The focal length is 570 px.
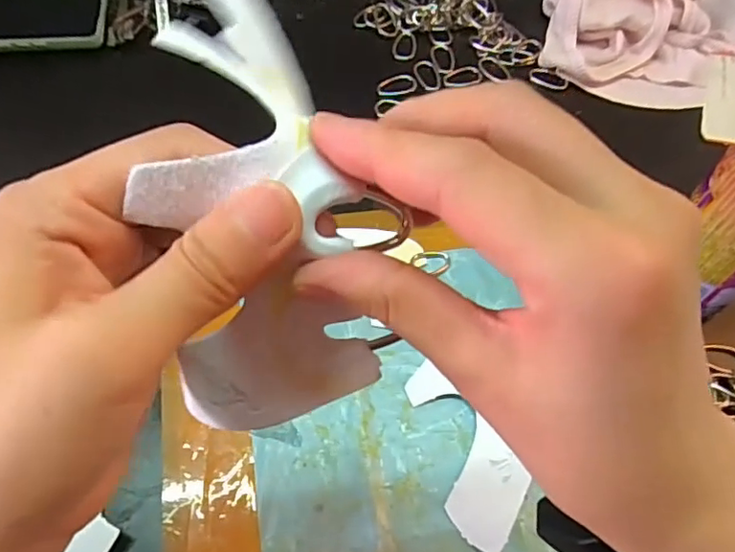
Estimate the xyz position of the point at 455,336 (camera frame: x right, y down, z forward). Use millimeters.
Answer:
(22, 16, 141)

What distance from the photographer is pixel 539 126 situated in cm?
12.9

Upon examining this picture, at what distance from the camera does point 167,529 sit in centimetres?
30.5

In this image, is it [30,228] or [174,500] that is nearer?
[30,228]

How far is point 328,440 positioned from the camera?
0.332 metres

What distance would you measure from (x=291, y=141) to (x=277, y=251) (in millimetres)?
27

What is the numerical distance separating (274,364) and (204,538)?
0.603ft

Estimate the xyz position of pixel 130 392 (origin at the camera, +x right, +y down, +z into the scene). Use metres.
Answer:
(-0.052, 0.026, 0.127)

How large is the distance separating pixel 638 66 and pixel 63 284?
50.5cm

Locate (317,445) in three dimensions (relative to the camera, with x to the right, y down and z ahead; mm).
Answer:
(-29, 101, 330)

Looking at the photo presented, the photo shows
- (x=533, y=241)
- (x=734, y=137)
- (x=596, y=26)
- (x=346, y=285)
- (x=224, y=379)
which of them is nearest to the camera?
(x=533, y=241)

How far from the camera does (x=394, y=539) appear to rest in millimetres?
303

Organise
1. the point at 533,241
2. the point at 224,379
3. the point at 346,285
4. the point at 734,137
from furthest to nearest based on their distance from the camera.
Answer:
the point at 734,137 > the point at 224,379 > the point at 346,285 > the point at 533,241

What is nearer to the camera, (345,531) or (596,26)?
(345,531)

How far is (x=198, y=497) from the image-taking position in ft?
1.032

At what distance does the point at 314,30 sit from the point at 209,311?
1.481 feet

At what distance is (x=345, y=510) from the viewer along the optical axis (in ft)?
1.019

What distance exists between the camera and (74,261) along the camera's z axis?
0.139m

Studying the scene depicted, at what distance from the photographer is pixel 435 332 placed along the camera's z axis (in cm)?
14.2

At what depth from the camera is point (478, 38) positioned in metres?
0.517

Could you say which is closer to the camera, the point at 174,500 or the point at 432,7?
the point at 174,500

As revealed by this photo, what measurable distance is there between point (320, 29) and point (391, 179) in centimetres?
44.1

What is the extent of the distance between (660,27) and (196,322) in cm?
50.5
